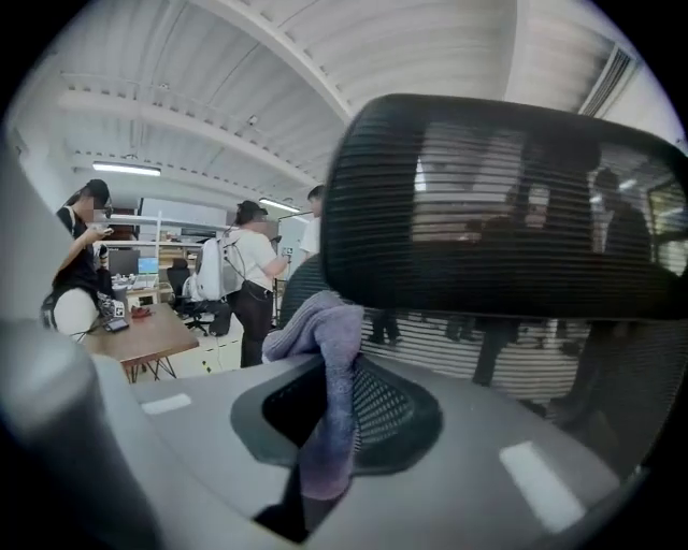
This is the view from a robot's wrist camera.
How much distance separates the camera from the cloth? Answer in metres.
0.087 m

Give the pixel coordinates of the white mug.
no white mug in view

